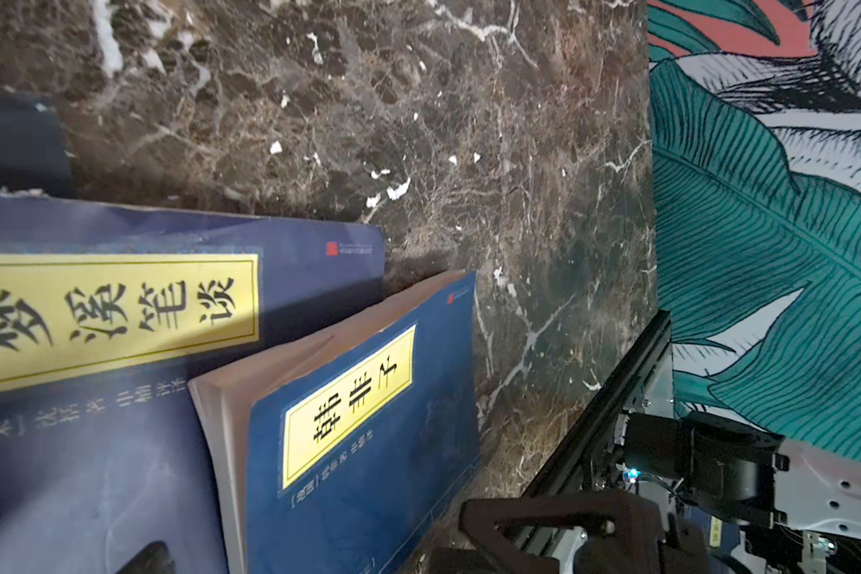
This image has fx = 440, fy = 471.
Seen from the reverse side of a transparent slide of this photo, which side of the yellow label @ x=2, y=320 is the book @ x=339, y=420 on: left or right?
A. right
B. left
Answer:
B. left
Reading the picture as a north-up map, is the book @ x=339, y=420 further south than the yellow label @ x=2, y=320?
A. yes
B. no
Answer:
A. yes
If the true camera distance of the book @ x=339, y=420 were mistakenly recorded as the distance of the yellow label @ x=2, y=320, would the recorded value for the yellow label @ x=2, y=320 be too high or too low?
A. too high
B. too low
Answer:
A. too high
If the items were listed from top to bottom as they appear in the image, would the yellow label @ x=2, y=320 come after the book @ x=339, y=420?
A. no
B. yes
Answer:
A. no
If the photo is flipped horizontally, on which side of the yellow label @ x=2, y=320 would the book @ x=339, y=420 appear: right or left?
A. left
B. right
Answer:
A. left
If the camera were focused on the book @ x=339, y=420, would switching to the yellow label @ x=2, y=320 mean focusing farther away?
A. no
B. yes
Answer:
A. no
